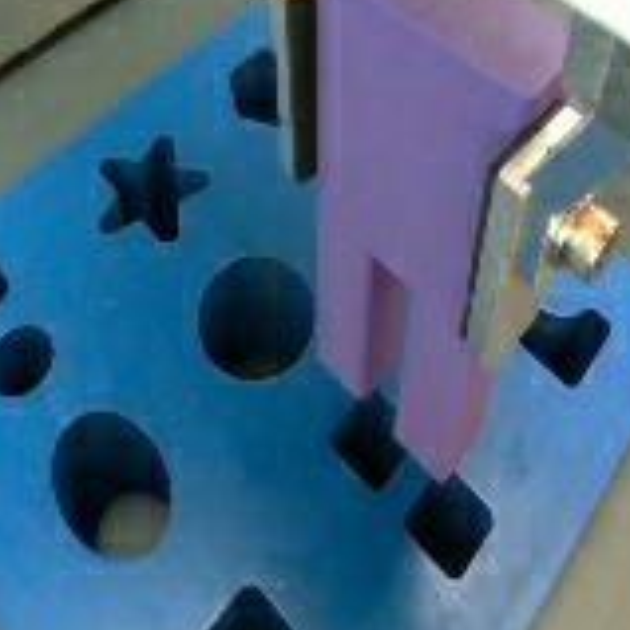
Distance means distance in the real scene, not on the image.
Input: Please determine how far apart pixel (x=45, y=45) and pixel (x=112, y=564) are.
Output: About 10.8 inches, straight-line.
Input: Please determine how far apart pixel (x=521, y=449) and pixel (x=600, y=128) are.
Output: About 5.0 inches, straight-line.
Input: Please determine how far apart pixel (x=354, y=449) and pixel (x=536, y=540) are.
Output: About 2.9 inches, straight-line.
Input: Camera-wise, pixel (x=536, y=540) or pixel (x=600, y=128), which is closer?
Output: That's pixel (x=600, y=128).
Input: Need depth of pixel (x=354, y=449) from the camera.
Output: It's about 9.3 inches away.
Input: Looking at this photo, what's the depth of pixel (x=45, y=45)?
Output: Around 14.9 inches.
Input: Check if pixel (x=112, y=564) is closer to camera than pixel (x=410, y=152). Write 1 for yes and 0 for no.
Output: 0
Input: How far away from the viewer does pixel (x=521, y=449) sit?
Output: Pixel (x=521, y=449) sits about 8.1 inches away.
